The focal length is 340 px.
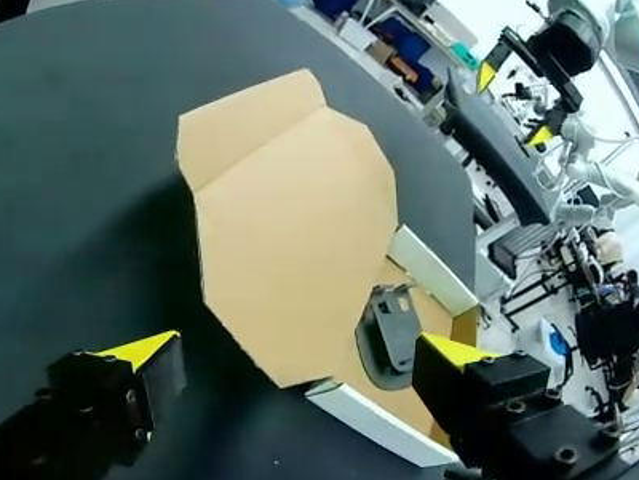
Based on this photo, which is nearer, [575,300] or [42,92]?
[42,92]

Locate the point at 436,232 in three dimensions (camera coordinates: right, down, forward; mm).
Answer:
(170, -9, 468)

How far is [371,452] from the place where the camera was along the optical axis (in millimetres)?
227

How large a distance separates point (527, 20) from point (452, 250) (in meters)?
4.763

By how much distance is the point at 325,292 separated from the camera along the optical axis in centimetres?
21.3

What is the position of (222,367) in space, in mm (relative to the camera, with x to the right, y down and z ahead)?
(-61, 83, 201)

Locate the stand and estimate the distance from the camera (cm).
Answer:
[390, 330], 28.0 cm

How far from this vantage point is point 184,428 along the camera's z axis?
0.165m

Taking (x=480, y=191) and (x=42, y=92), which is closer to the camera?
(x=42, y=92)

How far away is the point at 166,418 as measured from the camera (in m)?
0.162

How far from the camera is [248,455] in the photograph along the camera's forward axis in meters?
0.178

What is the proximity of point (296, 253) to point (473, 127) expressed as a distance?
1274 millimetres

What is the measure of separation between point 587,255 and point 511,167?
109.8cm

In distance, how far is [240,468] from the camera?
0.170 meters

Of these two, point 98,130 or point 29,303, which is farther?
point 98,130

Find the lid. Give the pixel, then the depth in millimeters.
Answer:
(281,200), 206 millimeters

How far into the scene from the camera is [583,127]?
3.498 feet

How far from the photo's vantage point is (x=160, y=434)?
155 mm

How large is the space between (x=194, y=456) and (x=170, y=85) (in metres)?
0.335
